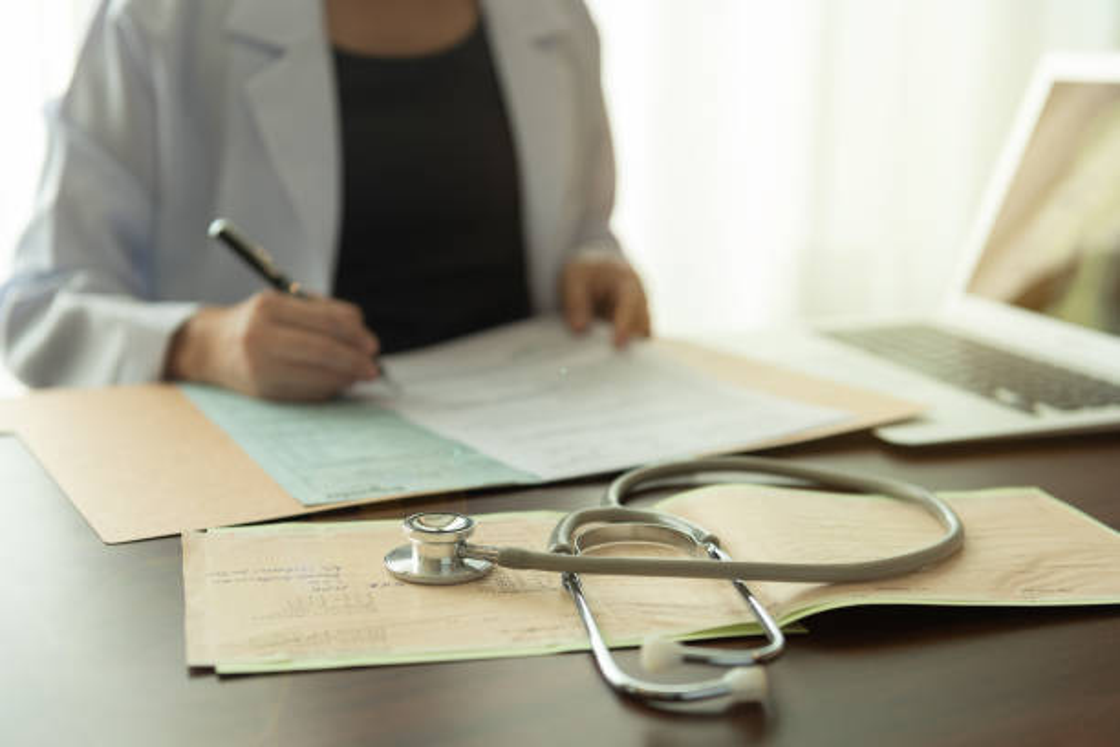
The stethoscope at <659, 528> lies at roughly 73cm from the camera.
The distance from the camera to the stethoscope chest piece at <436, 552> is 70cm.
From the lens, the black pen at <266, 266> is about 99cm away.
The camera sees the black top at <427, 194> at a depth of 126cm.
